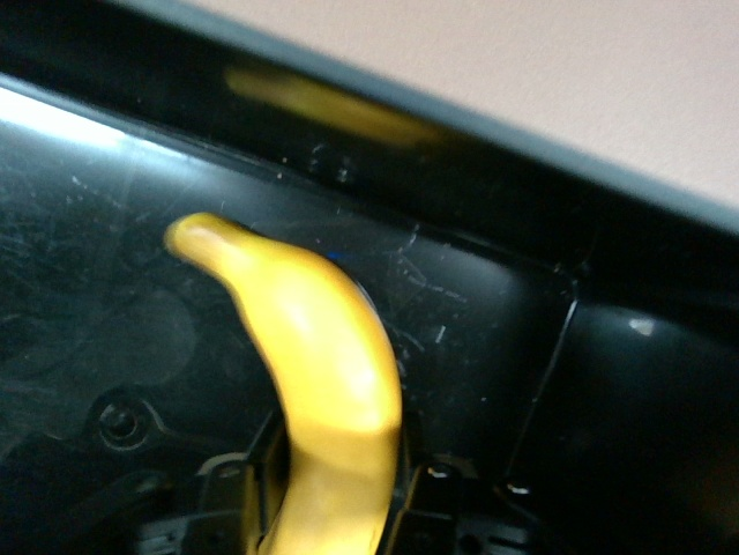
Q1. At what distance from the camera does point (275, 257) appear?
a) 0.253 meters
b) 0.142 meters
A1. b

Q2. Who's closer to the camera, point (293, 112) or the banana at (323, 359)?
a) the banana at (323, 359)
b) point (293, 112)
A2. b

Q3. The tray wall at (520, 195) is how far from the camera?
a) 0.170 meters
b) 0.040 meters
c) 0.105 meters
d) 0.064 meters
A3. c

